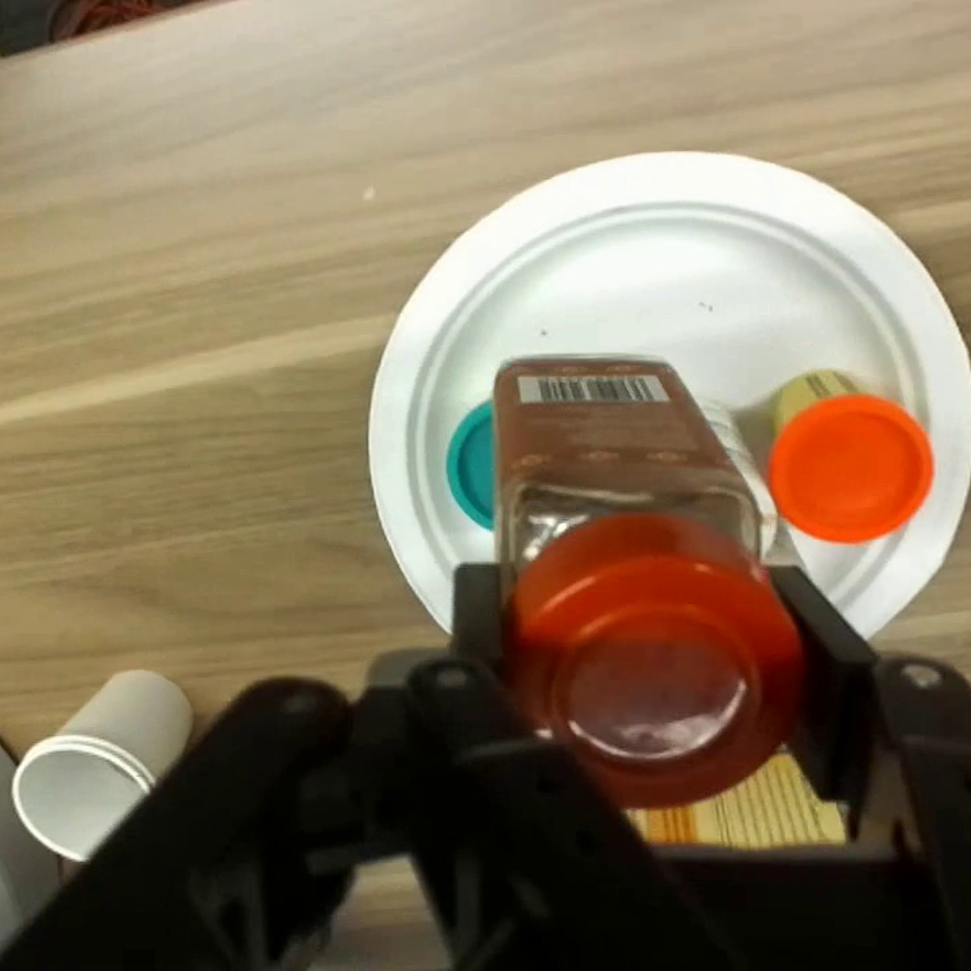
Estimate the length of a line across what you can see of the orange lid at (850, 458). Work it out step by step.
Real size ≈ 5.1 cm
Endpoints: (850, 395), (850, 542)
Size in the image = 542 - 395 = 147 px
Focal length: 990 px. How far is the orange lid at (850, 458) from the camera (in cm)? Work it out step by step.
Distance = focal length * real size / size in the image = 990 * 5.1 / 147 = 34.3 cm
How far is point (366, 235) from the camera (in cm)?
36.8
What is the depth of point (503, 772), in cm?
9.8
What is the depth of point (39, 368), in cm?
40.5
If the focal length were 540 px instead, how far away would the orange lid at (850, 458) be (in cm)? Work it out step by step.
Distance = focal length * real size / size in the image = 540 * 5.1 / 147 = 18.7 cm
